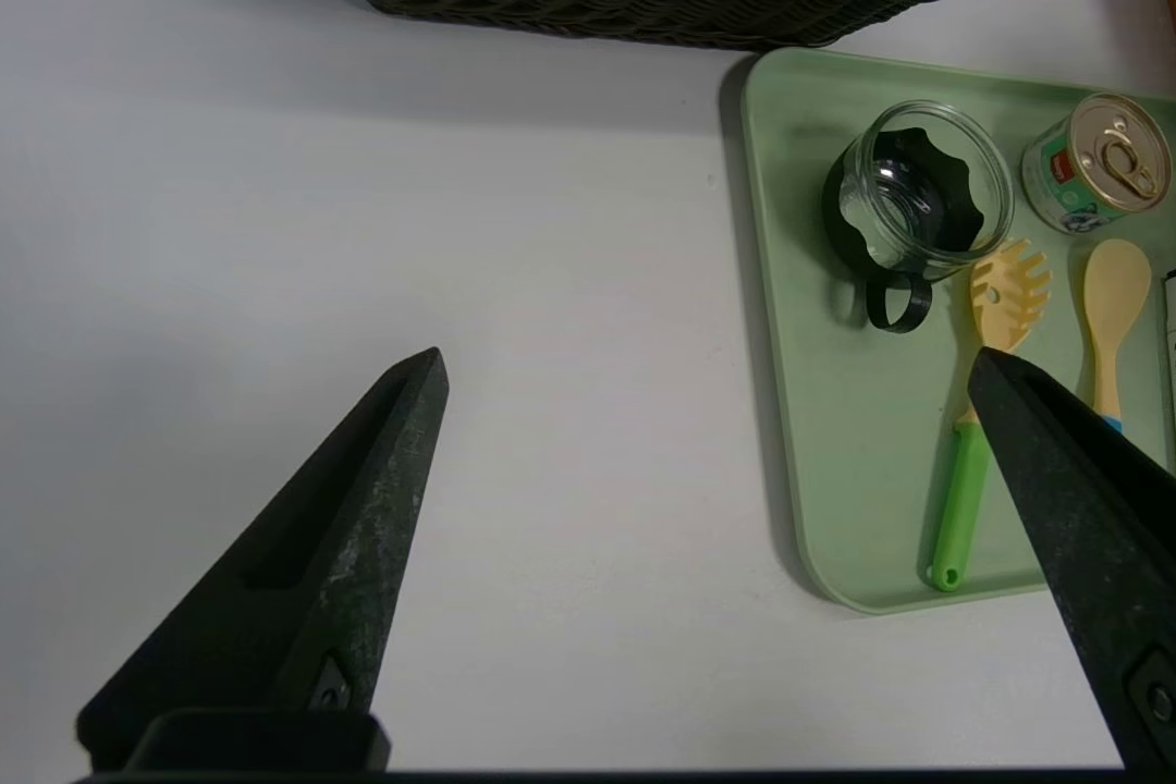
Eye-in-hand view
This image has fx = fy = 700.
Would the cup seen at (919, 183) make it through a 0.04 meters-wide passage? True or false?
false
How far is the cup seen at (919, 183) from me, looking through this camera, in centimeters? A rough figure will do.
33 centimeters or so.
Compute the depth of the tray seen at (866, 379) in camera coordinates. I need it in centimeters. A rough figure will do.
32 centimeters or so.
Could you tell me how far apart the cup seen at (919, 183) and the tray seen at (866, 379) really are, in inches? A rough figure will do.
approx 4 inches
